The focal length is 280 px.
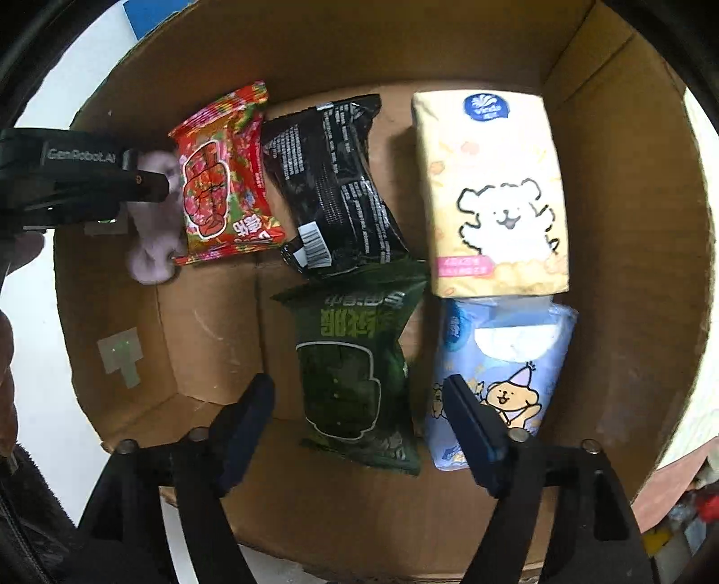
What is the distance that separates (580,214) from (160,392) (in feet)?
1.14

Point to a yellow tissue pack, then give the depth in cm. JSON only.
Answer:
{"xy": [490, 189], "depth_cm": 9.2}

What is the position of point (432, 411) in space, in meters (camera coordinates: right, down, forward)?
(0.040, 0.056, 0.134)

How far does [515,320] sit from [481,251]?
1.45 inches

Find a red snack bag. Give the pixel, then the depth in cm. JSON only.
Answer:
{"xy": [220, 180], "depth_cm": 13.2}

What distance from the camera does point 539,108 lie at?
78 mm

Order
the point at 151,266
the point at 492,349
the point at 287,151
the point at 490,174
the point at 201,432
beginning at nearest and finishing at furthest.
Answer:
1. the point at 201,432
2. the point at 490,174
3. the point at 492,349
4. the point at 287,151
5. the point at 151,266

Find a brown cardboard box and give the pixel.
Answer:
[629,189]

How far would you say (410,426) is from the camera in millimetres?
141

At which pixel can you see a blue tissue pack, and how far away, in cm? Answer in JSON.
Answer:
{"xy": [499, 373], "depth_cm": 11.9}

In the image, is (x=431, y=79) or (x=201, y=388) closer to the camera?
(x=431, y=79)

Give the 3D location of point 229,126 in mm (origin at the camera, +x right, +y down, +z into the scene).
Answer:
(-74, -103, 124)

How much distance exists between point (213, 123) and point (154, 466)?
17.6 cm

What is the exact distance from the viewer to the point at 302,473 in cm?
14.5

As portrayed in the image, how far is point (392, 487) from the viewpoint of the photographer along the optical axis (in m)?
0.13

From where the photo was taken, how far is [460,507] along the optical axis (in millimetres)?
109

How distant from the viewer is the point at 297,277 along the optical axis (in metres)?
0.17

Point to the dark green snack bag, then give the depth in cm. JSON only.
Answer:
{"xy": [355, 373], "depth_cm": 12.2}

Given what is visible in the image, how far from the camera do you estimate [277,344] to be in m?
0.19

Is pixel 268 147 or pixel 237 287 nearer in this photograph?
pixel 268 147

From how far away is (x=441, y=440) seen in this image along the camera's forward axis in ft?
0.42

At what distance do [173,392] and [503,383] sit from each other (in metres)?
0.28

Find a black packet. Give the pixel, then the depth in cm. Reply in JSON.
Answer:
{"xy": [333, 189], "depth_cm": 13.3}
